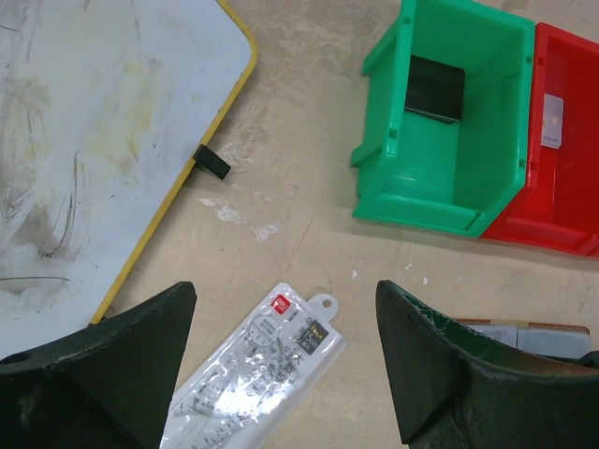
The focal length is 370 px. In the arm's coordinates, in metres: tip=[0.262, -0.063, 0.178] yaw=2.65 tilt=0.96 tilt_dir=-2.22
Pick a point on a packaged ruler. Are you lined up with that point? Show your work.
Packaged ruler: at (257, 365)
Spot straight below the gripper: (249, 279)
Error right in the picture ≈ 0.007 m
Error up in the picture ≈ -0.070 m
Picture right, in the arm's axes = (cos(yaw), sin(yaw)) = (cos(2.65), sin(2.65)) = (-0.882, 0.472)
Picture up, in the arm's axes = (-sin(yaw), cos(yaw)) = (-0.472, -0.882)
Move = error right · picture right + error up · picture up = 0.007 · (-0.882, 0.472) + (-0.070) · (-0.472, -0.882) = (0.027, 0.065) m
New position = tip + move = (0.262, -0.063) + (0.027, 0.065) = (0.289, 0.002) m
Length of the move = √(0.027² + 0.065²) = 0.070 m
Lined up (within 0.02 m)? 0.070 ≥ 0.02, so no
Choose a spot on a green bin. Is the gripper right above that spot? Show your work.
Green bin: at (440, 178)
Spot straight below the gripper: (249, 279)
Error right in the picture ≈ 0.184 m
Error up in the picture ≈ 0.097 m
Picture right, in the arm's axes = (cos(yaw), sin(yaw)) = (cos(2.65), sin(2.65)) = (-0.882, 0.472)
Picture up, in the arm's axes = (-sin(yaw), cos(yaw)) = (-0.472, -0.882)
Move = error right · picture right + error up · picture up = 0.184 · (-0.882, 0.472) + 0.097 · (-0.472, -0.882) = (-0.208, 0.001) m
New position = tip + move = (0.262, -0.063) + (-0.208, 0.001) = (0.054, -0.062) m
Length of the move = √((-0.208)² + 0.001²) = 0.208 m
Lined up (within 0.02 m)? 0.208 ≥ 0.02, so no
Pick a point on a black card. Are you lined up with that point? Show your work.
Black card: at (435, 89)
Spot straight below the gripper: (249, 279)
Error right in the picture ≈ 0.175 m
Error up in the picture ≈ 0.181 m
Picture right, in the arm's axes = (cos(yaw), sin(yaw)) = (cos(2.65), sin(2.65)) = (-0.882, 0.472)
Picture up, in the arm's axes = (-sin(yaw), cos(yaw)) = (-0.472, -0.882)
Move = error right · picture right + error up · picture up = 0.175 · (-0.882, 0.472) + 0.181 · (-0.472, -0.882) = (-0.240, -0.077) m
New position = tip + move = (0.262, -0.063) + (-0.240, -0.077) = (0.022, -0.140) m
Length of the move = √((-0.240)² + (-0.077)²) = 0.252 m
Lined up (within 0.02 m)? 0.252 ≥ 0.02, so no
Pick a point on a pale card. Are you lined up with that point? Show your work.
Pale card: at (552, 122)
Spot straight below the gripper: (249, 279)
Error right in the picture ≈ 0.315 m
Error up in the picture ≈ 0.163 m
Picture right, in the arm's axes = (cos(yaw), sin(yaw)) = (cos(2.65), sin(2.65)) = (-0.882, 0.472)
Picture up, in the arm's axes = (-sin(yaw), cos(yaw)) = (-0.472, -0.882)
Move = error right · picture right + error up · picture up = 0.315 · (-0.882, 0.472) + 0.163 · (-0.472, -0.882) = (-0.355, 0.005) m
New position = tip + move = (0.262, -0.063) + (-0.355, 0.005) = (-0.093, -0.058) m
Length of the move = √((-0.355)² + 0.005²) = 0.355 m
Lined up (within 0.02 m)? 0.355 ≥ 0.02, so no
